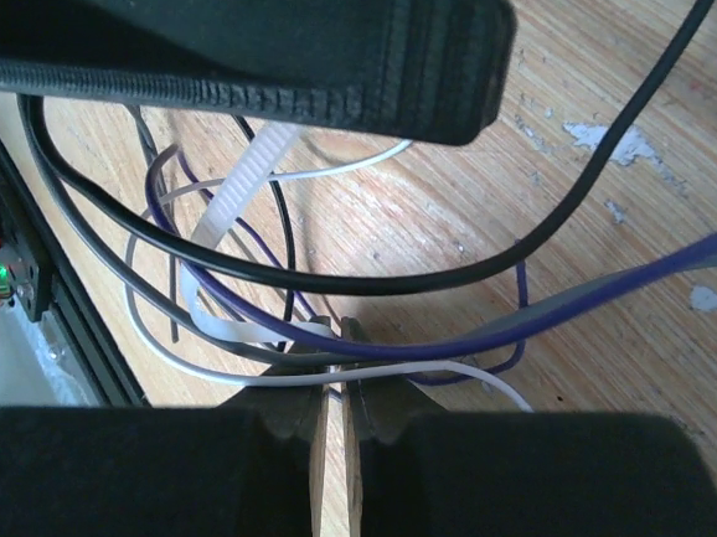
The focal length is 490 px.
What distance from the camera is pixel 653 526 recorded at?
2.9cm

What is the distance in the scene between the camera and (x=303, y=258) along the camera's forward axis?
0.167m

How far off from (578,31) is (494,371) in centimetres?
8.0

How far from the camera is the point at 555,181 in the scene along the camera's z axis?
107mm

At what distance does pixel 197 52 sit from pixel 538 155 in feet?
0.270

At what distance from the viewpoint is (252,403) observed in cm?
8.1

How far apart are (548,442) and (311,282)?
0.049m

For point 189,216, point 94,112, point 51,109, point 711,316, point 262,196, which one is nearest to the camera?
point 711,316

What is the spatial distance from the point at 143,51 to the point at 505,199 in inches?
3.45

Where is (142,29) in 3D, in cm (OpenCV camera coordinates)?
(-2.1, -2.3, 4.7)

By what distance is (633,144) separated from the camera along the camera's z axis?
96 millimetres

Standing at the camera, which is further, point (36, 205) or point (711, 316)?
point (36, 205)

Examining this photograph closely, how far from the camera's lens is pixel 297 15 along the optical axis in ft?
0.147

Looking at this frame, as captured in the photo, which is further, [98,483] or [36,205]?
[36,205]

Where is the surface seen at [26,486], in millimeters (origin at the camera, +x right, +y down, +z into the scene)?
(-21, 14, 30)

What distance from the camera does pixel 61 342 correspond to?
345 millimetres

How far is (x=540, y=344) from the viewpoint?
0.117 meters

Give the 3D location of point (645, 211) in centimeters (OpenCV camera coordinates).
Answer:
(5.7, -1.1, 9.7)

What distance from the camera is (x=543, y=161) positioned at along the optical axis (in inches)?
4.23

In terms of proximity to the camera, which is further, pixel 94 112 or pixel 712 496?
pixel 94 112

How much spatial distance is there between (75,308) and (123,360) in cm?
6.4

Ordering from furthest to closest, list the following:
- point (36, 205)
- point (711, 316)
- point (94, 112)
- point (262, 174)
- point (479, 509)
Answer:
point (36, 205) > point (94, 112) > point (711, 316) > point (262, 174) > point (479, 509)
